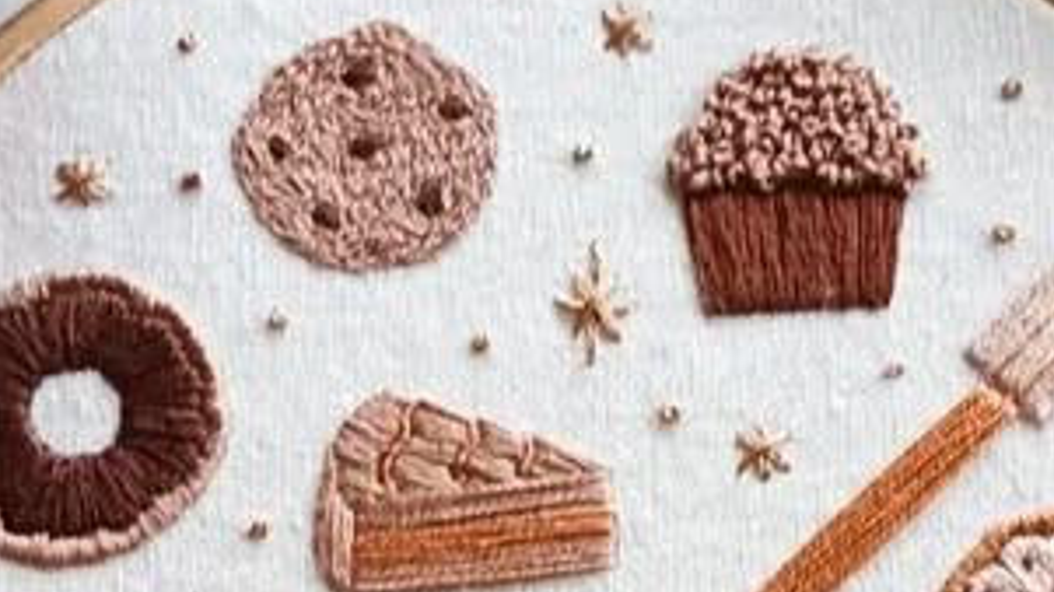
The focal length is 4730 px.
range the embroidered cake slice seen at 456,506 to the embroidered cupcake seen at 796,187 (centimeters): 4.6
3D dist pixel 922,260 to the embroidered chocolate chip cookie seen at 369,152 (centimeters): 5.6
depth of the embroidered cupcake seen at 796,187 (centimeters): 47.0
camera range to the embroidered cake slice seen at 456,506 (centimeters): 46.6
pixel 1,296 depth from viewpoint (centimeters): 46.8
